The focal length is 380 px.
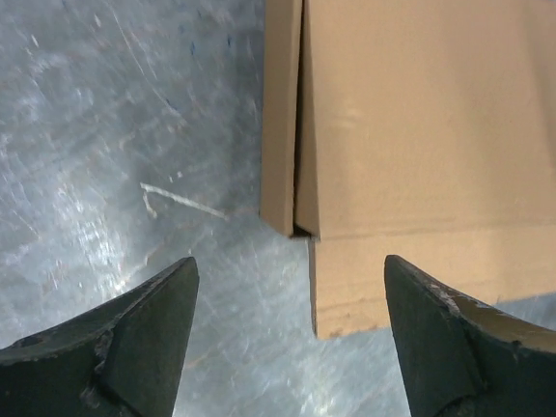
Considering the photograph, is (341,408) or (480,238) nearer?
(480,238)

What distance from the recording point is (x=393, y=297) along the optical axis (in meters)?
0.131

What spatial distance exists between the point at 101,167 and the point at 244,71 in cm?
12.4

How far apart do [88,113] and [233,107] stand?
9.9 centimetres

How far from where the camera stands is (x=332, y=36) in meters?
0.222

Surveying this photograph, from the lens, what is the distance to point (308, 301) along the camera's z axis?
34.0cm

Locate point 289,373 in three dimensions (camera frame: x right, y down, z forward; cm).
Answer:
(1.0, 15.3, 34.7)

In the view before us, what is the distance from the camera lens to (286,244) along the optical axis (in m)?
0.323

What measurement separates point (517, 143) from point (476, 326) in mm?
244

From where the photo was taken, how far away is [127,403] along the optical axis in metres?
0.087

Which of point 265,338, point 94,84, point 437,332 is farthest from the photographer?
point 265,338

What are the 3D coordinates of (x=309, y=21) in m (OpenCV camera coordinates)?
(0.018, -0.109, 0.219)

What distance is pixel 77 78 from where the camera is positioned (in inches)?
9.85

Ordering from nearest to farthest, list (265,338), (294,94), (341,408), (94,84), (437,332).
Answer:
1. (437,332)
2. (294,94)
3. (94,84)
4. (265,338)
5. (341,408)

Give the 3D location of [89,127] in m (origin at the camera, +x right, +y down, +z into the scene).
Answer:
(-0.127, -0.054, 0.258)

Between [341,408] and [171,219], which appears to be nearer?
[171,219]

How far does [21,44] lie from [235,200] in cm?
16.8

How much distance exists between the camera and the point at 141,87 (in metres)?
0.264

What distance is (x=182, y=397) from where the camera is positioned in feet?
1.037

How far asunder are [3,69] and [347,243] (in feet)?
0.778

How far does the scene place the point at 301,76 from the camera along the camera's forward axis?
0.752 ft

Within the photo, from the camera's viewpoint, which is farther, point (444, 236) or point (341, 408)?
point (341, 408)

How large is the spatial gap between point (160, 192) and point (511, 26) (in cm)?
27.8
